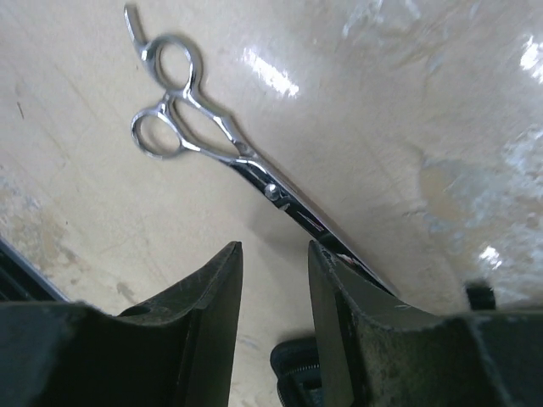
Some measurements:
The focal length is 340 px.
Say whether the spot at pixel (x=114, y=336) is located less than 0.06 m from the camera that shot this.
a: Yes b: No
a
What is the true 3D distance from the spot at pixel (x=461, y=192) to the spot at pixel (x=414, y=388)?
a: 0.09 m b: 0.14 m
a
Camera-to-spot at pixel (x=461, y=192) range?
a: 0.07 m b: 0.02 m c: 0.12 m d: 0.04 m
c
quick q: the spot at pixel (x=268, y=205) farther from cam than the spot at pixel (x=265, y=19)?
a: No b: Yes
b
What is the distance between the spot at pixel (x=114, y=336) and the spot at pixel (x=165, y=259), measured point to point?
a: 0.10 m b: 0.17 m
b
